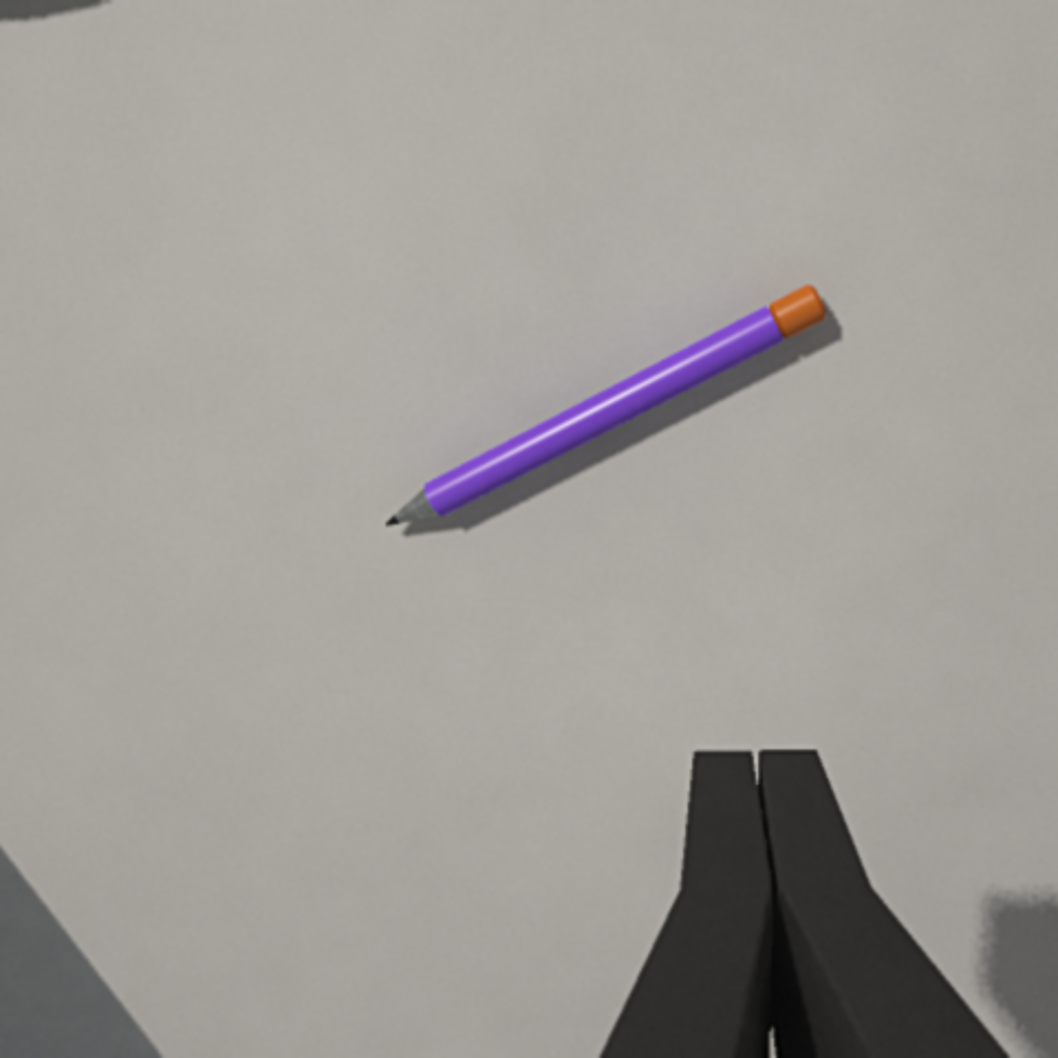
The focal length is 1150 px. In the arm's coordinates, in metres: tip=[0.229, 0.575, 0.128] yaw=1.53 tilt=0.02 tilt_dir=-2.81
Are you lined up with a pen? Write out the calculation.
Pen: at (616, 404)
Where the gripper would land: (724, 584)
Offset right in the picture ≈ -0.022 m
Offset up in the picture ≈ 0.040 m
Picture right, in the arm's axes = (cos(yaw), sin(yaw)) = (cos(1.53), sin(1.53)) = (0.041, 0.999)
Picture up, in the arm's axes = (-sin(yaw), cos(yaw)) = (-0.999, 0.041)
Move = offset right × picture right + offset up × picture up = -0.022 × (0.041, 0.999) + 0.040 × (-0.999, 0.041) = (-0.041, -0.020) m
New position = tip + move = (0.229, 0.575) + (-0.041, -0.020) = (0.188, 0.555) m
Length of the move = √((-0.041)² + (-0.020)²) = 0.046 m
Lined up (within 0.02 m)? 0.046 ≥ 0.02, so no
